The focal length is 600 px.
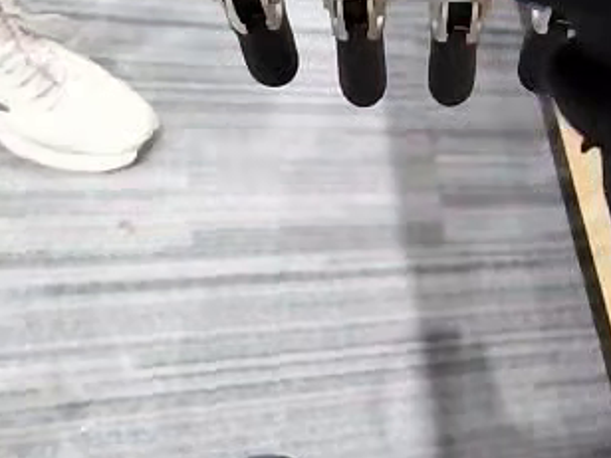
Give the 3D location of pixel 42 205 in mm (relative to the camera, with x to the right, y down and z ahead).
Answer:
(-250, -22, 653)

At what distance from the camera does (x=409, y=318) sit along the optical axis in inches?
24.98

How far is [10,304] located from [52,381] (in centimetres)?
8.4

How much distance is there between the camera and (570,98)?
0.07 metres

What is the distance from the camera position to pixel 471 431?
594 millimetres

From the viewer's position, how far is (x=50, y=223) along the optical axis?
646 mm

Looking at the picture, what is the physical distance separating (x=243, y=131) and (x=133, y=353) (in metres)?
0.26

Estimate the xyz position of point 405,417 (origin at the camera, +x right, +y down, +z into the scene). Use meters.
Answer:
(0.102, 0.191, 0.595)

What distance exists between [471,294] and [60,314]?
40.9cm

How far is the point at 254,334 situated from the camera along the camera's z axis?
2.024 feet

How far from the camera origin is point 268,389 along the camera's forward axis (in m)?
0.60

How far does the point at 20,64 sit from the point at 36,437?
33.9 cm

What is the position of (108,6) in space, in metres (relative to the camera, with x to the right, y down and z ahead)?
(-0.217, -0.252, 0.747)

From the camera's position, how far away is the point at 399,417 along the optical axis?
0.59 meters

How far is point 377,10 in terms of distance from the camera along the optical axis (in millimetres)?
165

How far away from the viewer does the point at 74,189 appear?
0.66 metres

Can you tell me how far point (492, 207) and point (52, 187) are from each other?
1.543 ft

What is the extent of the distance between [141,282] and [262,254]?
0.386 ft
